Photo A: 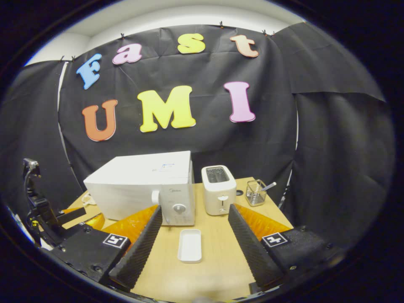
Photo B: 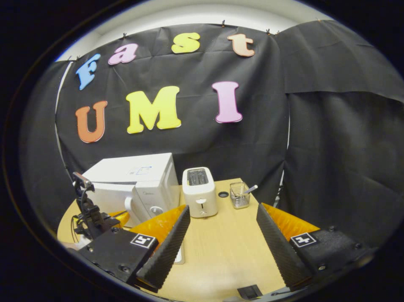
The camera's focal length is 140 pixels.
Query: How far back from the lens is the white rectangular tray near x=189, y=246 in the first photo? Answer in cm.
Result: 34 cm
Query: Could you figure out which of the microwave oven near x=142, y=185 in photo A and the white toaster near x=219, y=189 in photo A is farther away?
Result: The white toaster
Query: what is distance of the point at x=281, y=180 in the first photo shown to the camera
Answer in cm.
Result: 97 cm
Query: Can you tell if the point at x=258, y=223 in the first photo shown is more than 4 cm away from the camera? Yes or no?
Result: Yes
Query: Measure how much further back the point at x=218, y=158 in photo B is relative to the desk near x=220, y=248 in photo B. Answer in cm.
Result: 54 cm
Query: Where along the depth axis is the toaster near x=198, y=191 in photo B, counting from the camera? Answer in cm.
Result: 46 cm
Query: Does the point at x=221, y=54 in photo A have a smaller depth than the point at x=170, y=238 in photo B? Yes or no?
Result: No
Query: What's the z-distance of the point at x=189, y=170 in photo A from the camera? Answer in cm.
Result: 47 cm
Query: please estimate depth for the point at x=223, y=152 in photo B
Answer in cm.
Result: 87 cm
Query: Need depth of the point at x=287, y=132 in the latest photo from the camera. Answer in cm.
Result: 84 cm
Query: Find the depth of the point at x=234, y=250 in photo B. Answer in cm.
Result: 32 cm
